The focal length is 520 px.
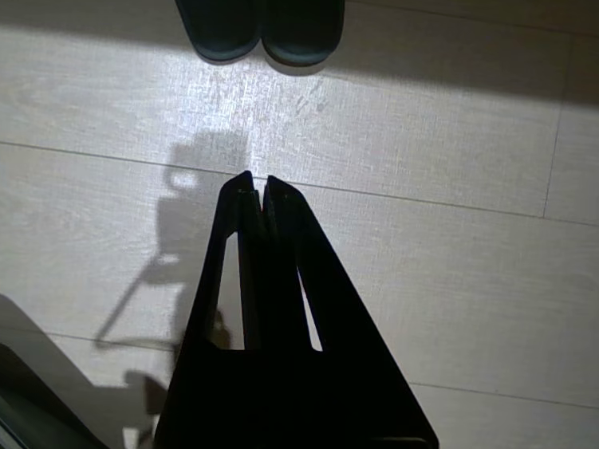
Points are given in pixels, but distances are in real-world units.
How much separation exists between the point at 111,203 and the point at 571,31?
518 mm

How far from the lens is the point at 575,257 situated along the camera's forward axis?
601mm

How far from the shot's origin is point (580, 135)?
59.1cm

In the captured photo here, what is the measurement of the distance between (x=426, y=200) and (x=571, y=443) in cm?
31.5

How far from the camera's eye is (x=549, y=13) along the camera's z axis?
0.58 metres

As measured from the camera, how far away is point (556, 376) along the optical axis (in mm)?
609

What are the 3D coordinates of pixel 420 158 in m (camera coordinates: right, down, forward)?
(0.125, -0.071, 0.567)

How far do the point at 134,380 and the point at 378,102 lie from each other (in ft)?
1.29

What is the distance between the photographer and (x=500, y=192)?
583 millimetres

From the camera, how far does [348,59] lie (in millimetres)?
547

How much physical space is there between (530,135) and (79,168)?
47.9 centimetres

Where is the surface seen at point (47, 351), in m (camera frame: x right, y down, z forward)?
(-0.271, 0.137, 0.522)

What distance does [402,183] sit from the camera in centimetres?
56.6

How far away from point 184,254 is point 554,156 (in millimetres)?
407

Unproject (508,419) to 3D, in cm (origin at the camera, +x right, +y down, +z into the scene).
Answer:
(22.3, 21.2, 60.4)

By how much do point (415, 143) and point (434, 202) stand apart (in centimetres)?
6.6

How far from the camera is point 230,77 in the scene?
0.53m

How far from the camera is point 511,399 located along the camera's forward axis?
1.977 feet
